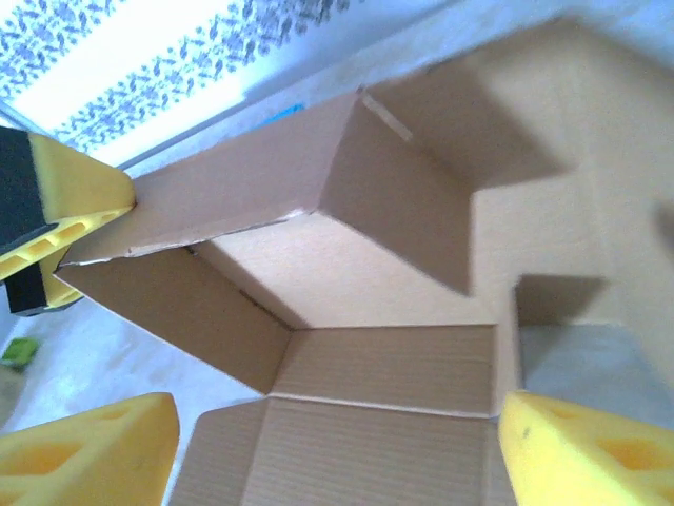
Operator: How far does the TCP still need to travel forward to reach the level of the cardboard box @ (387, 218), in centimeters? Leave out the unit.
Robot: 3.8
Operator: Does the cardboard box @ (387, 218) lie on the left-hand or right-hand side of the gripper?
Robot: right
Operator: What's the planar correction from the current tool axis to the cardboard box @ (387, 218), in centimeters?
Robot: right by 1.3 / up by 3.3
